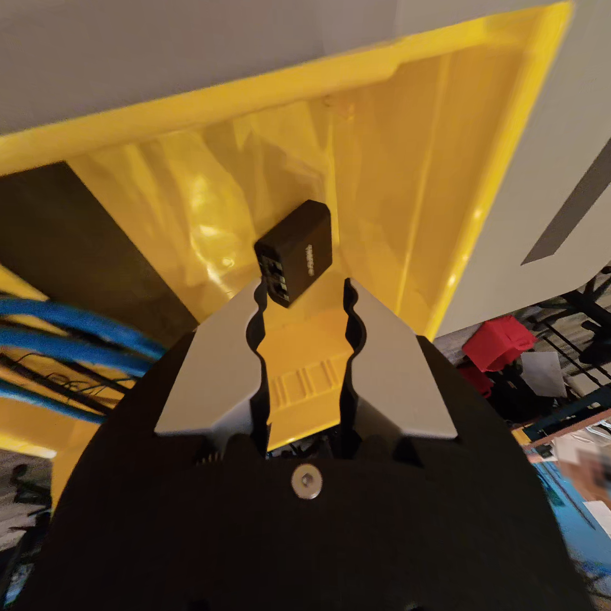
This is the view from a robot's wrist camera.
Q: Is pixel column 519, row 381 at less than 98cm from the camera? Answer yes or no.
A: no
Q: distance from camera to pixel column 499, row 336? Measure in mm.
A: 2042mm
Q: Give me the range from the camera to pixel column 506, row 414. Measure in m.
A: 2.569m
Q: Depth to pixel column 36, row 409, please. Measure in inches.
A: 7.8in
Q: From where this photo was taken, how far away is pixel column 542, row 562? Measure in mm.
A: 43mm
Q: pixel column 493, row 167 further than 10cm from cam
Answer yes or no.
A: no
